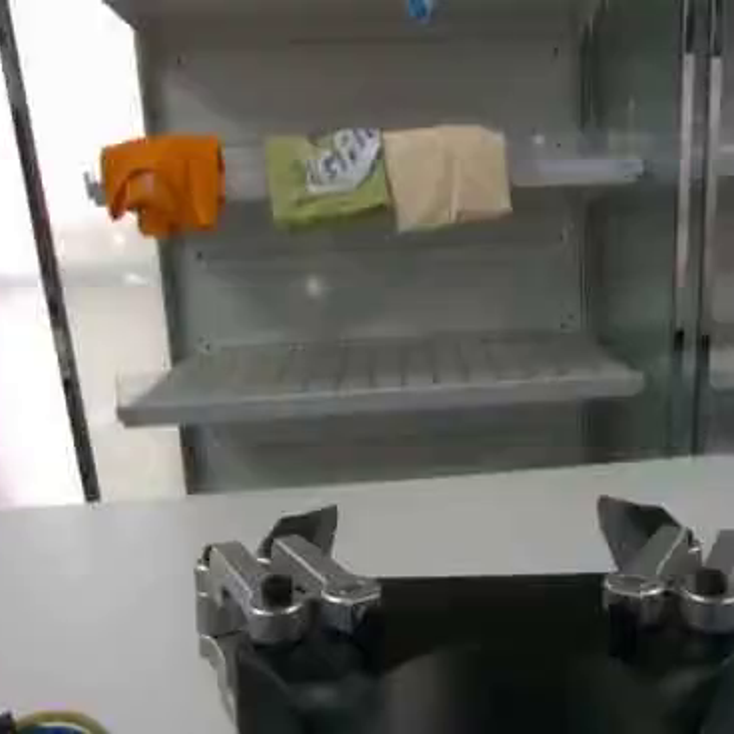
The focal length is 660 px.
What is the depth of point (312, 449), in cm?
149.0
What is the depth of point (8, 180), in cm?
158.0
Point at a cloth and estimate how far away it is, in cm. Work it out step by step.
Location: (162, 172)
Edge pixels: (104, 186), (224, 186)
Size in pixels = 224 - 104 = 120 px
Real size ≈ 18.4 cm
Distance from the camera = focal length * real size / size in pixels = 660 * 18.4 / 120 = 101.2 cm
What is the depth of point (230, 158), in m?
1.072
